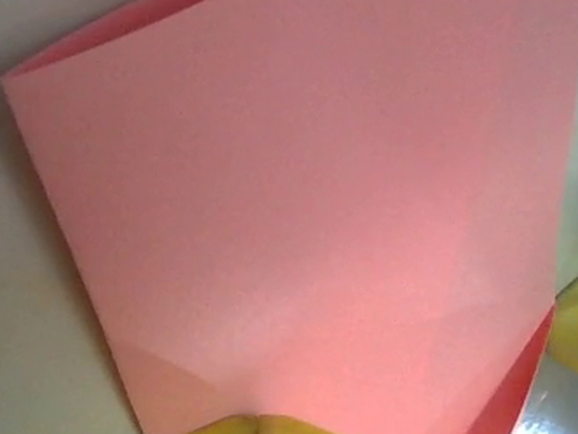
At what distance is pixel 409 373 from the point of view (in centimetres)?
12.2

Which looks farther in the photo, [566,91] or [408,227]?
[566,91]

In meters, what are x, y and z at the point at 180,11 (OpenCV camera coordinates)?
(-0.011, -0.020, 0.065)

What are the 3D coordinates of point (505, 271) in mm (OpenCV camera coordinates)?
(43, 11, 140)

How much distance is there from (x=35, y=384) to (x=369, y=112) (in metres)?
0.053

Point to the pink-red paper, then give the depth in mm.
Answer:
(331, 180), 89 mm

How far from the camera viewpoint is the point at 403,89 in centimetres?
9.5

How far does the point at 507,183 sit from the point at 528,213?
15mm

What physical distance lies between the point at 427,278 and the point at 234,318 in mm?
44

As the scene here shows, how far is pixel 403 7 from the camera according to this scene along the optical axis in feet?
0.294

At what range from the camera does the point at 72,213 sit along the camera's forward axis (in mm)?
62

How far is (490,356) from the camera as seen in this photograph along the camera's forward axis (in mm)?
146

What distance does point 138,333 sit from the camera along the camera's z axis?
73 mm

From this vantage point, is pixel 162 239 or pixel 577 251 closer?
pixel 162 239

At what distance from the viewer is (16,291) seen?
0.061 m

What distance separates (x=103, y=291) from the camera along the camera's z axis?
0.222 ft

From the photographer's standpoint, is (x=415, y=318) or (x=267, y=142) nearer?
(x=267, y=142)

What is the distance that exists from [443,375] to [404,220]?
4.1 centimetres
